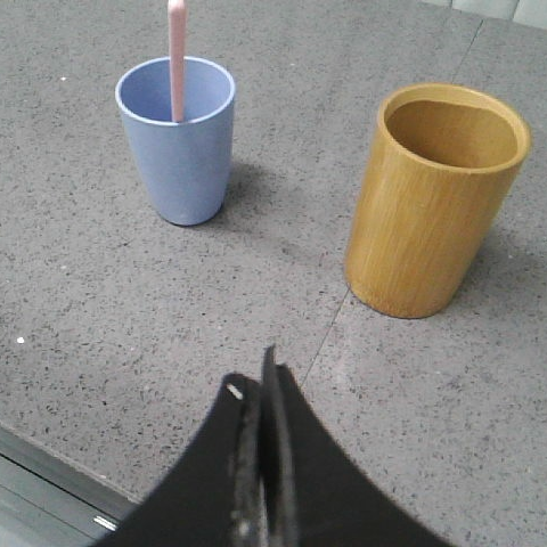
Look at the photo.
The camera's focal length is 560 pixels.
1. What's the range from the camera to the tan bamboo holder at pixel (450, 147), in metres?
Roughly 0.355 m.
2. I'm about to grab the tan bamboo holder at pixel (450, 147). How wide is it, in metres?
0.077 m
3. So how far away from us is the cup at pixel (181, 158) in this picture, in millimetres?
About 368 mm from the camera.
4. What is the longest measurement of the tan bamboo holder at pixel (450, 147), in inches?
5.8 in, roughly.
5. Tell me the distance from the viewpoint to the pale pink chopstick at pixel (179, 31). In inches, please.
Looks like 10.8 in.
